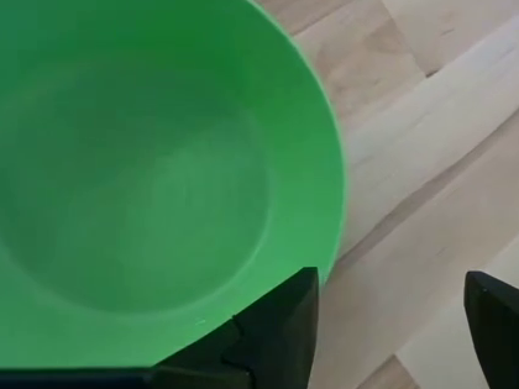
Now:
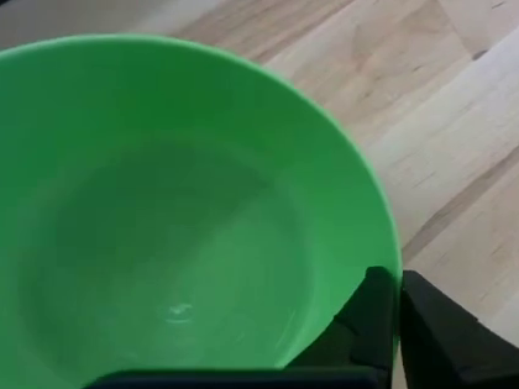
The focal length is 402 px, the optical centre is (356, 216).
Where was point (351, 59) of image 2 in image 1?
[317, 71]
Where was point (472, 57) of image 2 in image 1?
[425, 75]
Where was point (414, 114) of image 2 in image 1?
[373, 122]
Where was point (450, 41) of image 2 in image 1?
[406, 60]
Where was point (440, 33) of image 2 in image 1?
[397, 53]
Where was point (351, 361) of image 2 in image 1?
on the gripper
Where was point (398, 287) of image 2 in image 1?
on the gripper
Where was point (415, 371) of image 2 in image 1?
on the gripper
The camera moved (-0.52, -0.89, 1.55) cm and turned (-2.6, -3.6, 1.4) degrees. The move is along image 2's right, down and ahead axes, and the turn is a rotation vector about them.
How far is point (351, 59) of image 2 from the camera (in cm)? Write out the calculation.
Same point in image 1: (317, 71)
Lens distortion: small
Without the rotation = (317, 71) rotated by (2.6, 3.6, -1.4) degrees = (338, 51)
Disparity in x = 338 - 351 = -13 px
Pixels from centre = 338 - 356 = -18 px
Depth = (focal length * move right - pixels from centre * move ahead) / disparity = (402 * (-0.52) - (-18) * 1.55) / (-13) = (-209.04 - (-27.9)) / (-13) = -181.14 / (-13) = 13.9 cm
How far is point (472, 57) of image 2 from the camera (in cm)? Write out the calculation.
Same point in image 1: (425, 75)
Lens distortion: small
Without the rotation = (425, 75) rotated by (2.6, 3.6, -1.4) degrees = (449, 50)
Disparity in x = 449 - 472 = -23 px
Pixels from centre = 449 - 356 = 93 px
Depth = (focal length * move right - pixels from centre * move ahead) / disparity = (402 * (-0.52) - 93 * 1.55) / (-23) = (-209.04 - 144.15) / (-23) = -353.19 / (-23) = 15.4 cm
